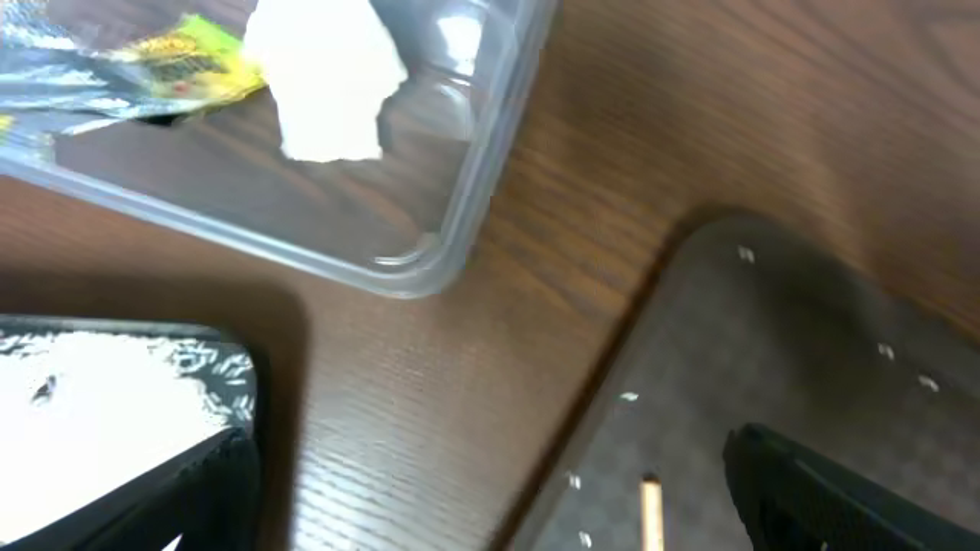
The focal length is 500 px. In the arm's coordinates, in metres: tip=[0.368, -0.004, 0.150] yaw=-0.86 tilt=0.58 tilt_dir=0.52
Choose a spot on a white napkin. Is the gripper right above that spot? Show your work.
White napkin: at (317, 40)
Going straight down, the gripper lands at: (451, 377)
Gap right in the image ≈ -0.064 m
Gap up in the image ≈ 0.153 m
Image right, in the arm's axes = (cos(yaw), sin(yaw)) = (cos(-0.86), sin(-0.86)) = (0.652, -0.758)
Image up, in the arm's axes = (-sin(yaw), cos(yaw)) = (0.758, 0.652)
Move = gap right × image right + gap up × image up = -0.064 × (0.652, -0.758) + 0.153 × (0.758, 0.652) = (0.074, 0.148) m
New position = tip + move = (0.368, -0.004) + (0.074, 0.148) = (0.442, 0.144) m
Distance to move = √(0.074² + 0.148²) = 0.165 m
Lined up (within 0.02 m)? 0.165 ≥ 0.02, so no
